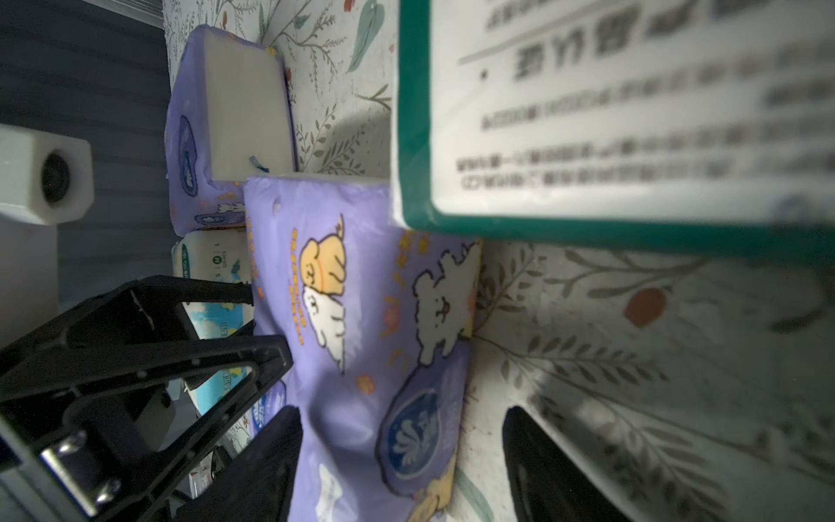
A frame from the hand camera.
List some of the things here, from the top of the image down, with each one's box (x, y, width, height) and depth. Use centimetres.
white green box: [392, 0, 443, 263]; 3.0 cm
purple tissue pack: [164, 25, 131, 211]; 17.7 cm
purple tissue pack: [244, 177, 237, 345]; 7.9 cm

